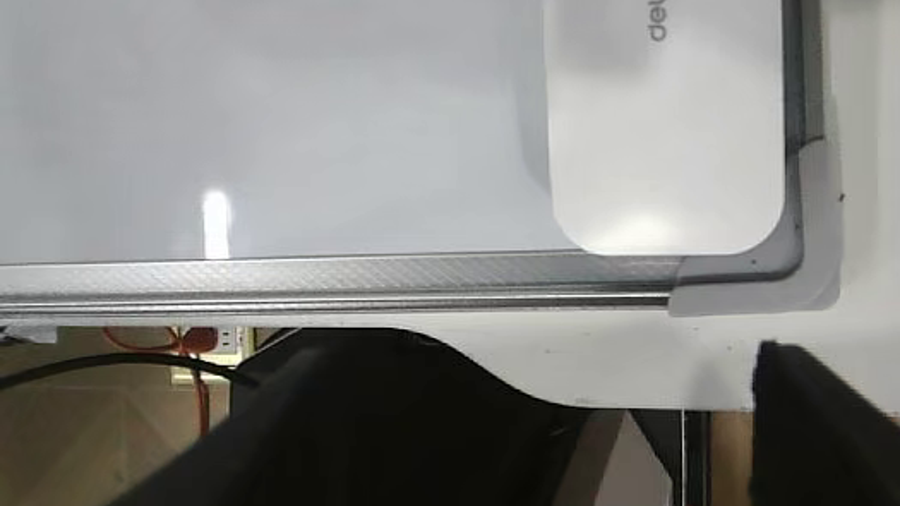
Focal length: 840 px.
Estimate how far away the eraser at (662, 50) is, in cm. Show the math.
Actual size ≈ 6.1 cm
Endpoints: (543, 51), (782, 49)
Size in the image = √((782 − 543)² + (51 − 49)²) = 239 px
Depth = focal length × actual size / size in the image = 840 × 6.1 / 239 = 21.4 cm
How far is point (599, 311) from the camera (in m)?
0.27
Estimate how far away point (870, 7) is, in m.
0.25
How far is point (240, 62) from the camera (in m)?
0.28
